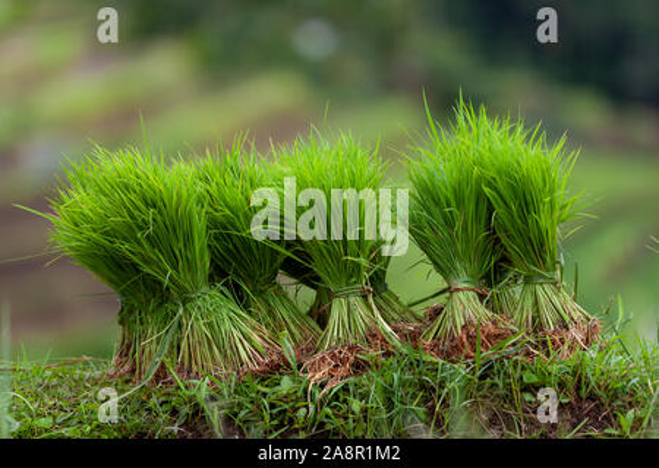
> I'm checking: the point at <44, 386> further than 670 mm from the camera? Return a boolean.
true
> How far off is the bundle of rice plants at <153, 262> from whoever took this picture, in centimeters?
about 119.8 cm
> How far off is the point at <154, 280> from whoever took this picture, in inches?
about 48.7 in
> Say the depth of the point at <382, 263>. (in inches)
about 49.0 in
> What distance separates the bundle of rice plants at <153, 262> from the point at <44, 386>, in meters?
about 0.251 m
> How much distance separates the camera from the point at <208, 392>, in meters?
about 1.156 m
